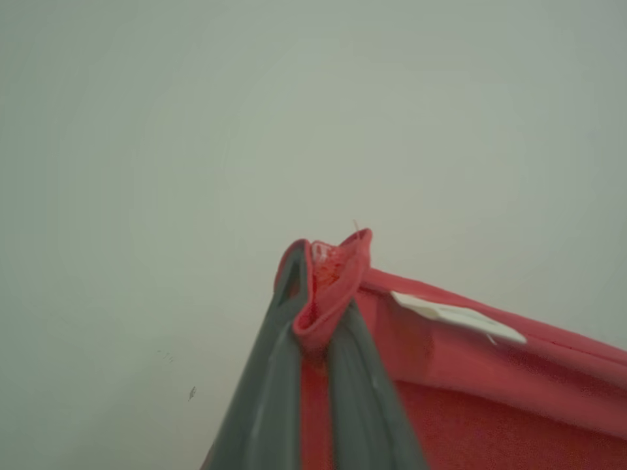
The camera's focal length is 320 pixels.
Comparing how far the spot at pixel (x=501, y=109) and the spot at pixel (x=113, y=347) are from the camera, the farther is the spot at pixel (x=501, y=109).
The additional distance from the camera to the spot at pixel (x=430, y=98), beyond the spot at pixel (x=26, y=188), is 16.6 cm.
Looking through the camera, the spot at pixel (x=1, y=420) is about 18.4 cm away.
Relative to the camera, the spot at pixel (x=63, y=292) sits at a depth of 20.4 cm.
